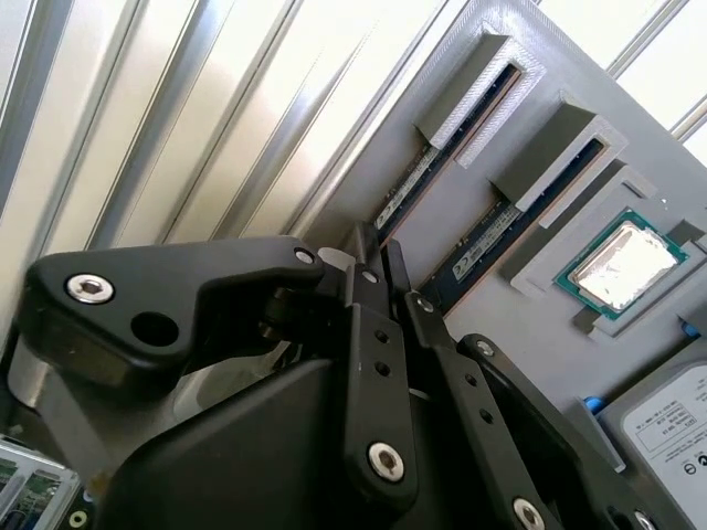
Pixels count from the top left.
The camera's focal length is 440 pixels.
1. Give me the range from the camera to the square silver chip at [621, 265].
The square silver chip at [621, 265] sits about 16.8cm away.
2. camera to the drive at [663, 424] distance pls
It's roughly 19.0cm from the lens.
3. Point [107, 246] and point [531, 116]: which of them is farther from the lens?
That's point [107, 246].
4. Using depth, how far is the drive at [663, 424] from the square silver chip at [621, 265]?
Estimated: 8.1cm.
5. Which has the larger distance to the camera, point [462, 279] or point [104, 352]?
Point [462, 279].
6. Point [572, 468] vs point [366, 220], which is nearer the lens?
Point [572, 468] is nearer.
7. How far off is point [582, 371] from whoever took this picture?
It's 20.9cm away.
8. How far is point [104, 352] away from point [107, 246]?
I get 13.2cm.
